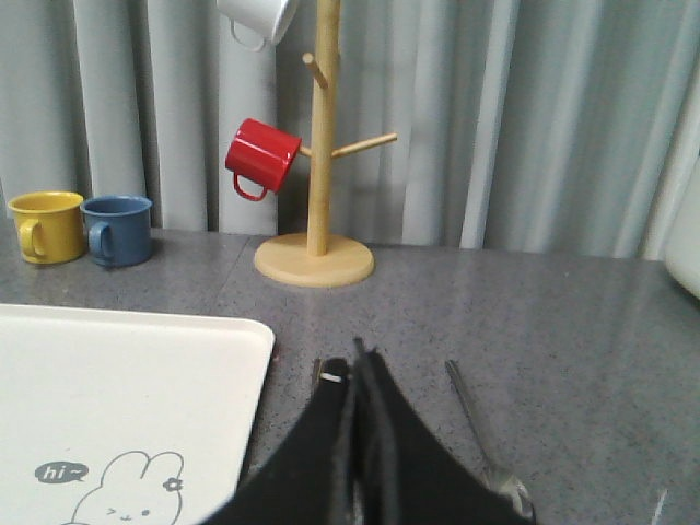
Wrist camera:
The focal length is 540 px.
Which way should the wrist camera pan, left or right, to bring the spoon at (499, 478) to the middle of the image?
Right.
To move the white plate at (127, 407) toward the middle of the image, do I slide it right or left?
Right.
